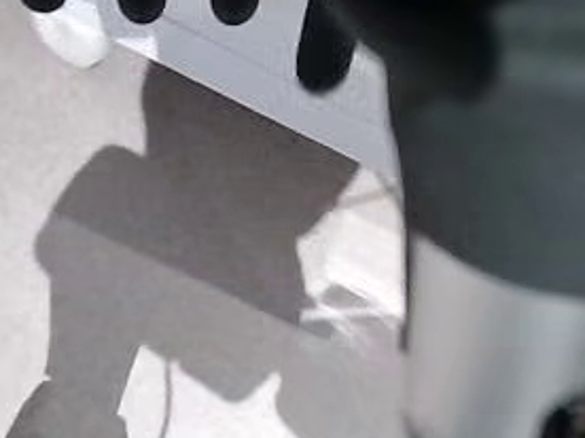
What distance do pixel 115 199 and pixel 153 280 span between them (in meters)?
0.091

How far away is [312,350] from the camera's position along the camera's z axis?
2.118 ft

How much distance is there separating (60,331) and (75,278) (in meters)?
0.052

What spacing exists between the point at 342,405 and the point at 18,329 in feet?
1.037

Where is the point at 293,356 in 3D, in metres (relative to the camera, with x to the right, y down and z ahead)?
(0.000, 0.134, 0.638)

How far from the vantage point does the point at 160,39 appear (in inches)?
18.72

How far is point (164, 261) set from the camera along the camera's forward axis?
24.74 inches

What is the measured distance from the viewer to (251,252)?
658 mm

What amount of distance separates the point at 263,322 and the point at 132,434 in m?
0.164

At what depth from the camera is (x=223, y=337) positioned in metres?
0.623

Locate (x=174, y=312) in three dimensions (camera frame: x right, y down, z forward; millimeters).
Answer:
(-114, 90, 616)

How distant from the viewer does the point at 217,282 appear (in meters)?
0.638

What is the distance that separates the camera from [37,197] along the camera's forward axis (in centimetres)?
61.5

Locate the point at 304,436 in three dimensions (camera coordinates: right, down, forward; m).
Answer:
(0.009, 0.204, 0.614)

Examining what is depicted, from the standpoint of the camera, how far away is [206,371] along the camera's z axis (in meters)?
0.607

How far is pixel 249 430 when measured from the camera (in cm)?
60.1

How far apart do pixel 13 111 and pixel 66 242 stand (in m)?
0.153
